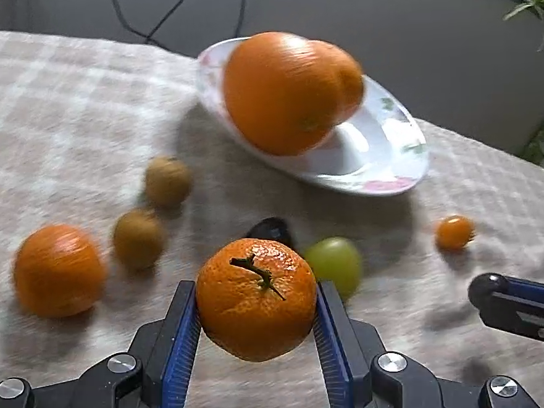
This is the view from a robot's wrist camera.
Sweeping the orange cherry tomato at pixel (454, 230) away from the brown kiwi-like fruit at pixel (139, 236) means moving it which way in the image, left or right?
right
Is it true that the orange cherry tomato at pixel (454, 230) is anywhere but the right half of the image?
no
Sweeping your eyes across this photo in one direction, from which side, right or left, should you start so that the brown kiwi-like fruit at pixel (139, 236) is seen before the green fruit at pixel (334, 258)?
left
In a re-render with exponential distance fog, which would show weaker contrast, the brown kiwi-like fruit at pixel (139, 236) or the orange cherry tomato at pixel (454, 230)?
the orange cherry tomato
